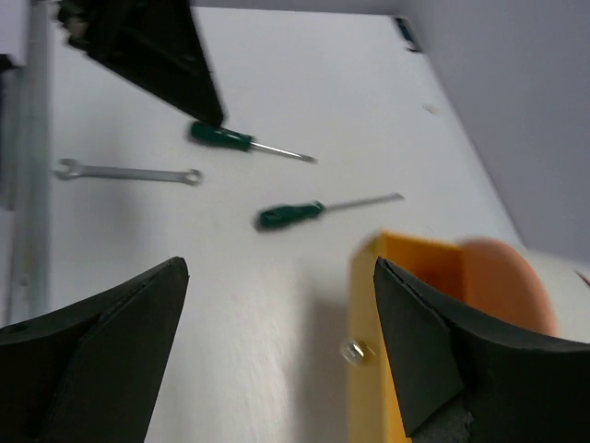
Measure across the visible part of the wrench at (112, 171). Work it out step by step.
Actual span ≈ 17.8 cm
Endpoints: (64, 169), (201, 175)
Span in the image = √((201 - 64)² + (175 - 169)²) = 137 px
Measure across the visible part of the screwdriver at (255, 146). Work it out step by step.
Actual span ≈ 19.6 cm
Endpoints: (190, 130), (315, 161)
Span in the image = √((315 - 190)² + (161 - 130)²) = 129 px
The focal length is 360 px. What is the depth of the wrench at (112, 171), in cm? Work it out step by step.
Depth = focal length × actual span / span in the image = 360 × 17.8 / 137 = 46.8 cm
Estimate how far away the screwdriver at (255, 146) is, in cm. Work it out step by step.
Depth = focal length × actual span / span in the image = 360 × 19.6 / 129 = 54.7 cm
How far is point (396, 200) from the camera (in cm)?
58.4
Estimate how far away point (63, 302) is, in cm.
41.0
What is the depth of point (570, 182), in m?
0.53
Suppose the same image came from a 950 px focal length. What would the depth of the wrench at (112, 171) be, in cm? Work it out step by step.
Depth = focal length × actual span / span in the image = 950 × 17.8 / 137 = 123.4 cm
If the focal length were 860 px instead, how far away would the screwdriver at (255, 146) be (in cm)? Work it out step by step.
Depth = focal length × actual span / span in the image = 860 × 19.6 / 129 = 130.7 cm
